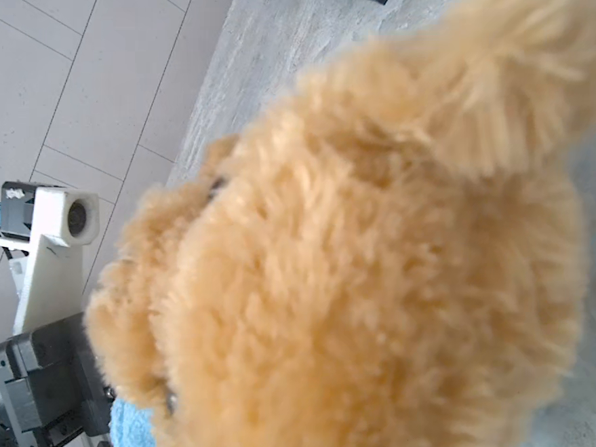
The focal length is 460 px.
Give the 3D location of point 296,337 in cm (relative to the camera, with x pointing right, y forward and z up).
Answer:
(0.0, 6.4, -1.5)

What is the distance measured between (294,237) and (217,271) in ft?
0.045

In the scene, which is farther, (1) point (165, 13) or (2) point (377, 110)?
(1) point (165, 13)

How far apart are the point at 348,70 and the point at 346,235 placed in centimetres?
2.4

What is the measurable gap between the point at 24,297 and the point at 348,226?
0.260m

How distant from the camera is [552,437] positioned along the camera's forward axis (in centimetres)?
19.1

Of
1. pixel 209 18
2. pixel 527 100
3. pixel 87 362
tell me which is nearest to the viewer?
pixel 527 100

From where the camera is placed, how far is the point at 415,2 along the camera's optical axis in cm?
37.4

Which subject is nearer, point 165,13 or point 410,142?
point 410,142

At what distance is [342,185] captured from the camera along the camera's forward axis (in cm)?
6.5

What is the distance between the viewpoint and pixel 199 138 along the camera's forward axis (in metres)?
0.654

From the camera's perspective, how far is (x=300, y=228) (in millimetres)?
67

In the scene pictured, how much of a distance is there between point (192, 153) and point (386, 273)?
0.620m

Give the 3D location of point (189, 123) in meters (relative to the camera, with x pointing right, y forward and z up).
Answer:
(-0.167, 0.708, 0.137)

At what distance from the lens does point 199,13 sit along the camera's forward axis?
776 mm

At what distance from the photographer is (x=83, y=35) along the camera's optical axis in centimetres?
69.0

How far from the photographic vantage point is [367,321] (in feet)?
0.203

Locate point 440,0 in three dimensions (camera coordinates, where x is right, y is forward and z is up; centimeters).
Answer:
(10.2, 35.2, 14.8)

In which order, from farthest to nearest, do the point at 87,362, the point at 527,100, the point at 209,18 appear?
the point at 209,18
the point at 87,362
the point at 527,100

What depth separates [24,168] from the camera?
2.177 feet

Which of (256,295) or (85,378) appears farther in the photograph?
(85,378)

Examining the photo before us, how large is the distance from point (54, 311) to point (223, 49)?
505mm
